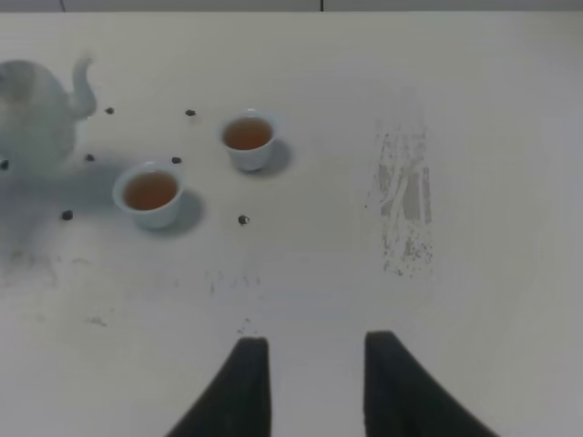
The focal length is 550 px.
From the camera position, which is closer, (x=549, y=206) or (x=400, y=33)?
(x=549, y=206)

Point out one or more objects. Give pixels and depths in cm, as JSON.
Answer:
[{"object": "teapot", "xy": [36, 113], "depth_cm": 47.0}]

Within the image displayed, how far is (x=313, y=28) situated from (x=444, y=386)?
0.461 meters

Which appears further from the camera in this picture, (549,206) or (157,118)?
(157,118)

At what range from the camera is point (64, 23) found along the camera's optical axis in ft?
2.320

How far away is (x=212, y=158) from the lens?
0.530m

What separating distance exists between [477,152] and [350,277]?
18.7cm

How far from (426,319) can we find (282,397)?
12.1 centimetres

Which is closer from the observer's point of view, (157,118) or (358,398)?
(358,398)

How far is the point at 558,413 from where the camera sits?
359 millimetres

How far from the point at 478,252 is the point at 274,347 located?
181mm

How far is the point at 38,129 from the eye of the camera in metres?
0.481

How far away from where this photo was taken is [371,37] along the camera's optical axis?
0.649m

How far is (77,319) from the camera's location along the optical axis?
423mm

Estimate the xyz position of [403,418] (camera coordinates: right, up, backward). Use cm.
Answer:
(1.8, -3.1, -8.6)

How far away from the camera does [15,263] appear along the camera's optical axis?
0.461m

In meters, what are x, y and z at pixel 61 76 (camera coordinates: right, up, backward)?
(-0.260, 0.167, -0.632)

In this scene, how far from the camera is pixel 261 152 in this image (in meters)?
0.487
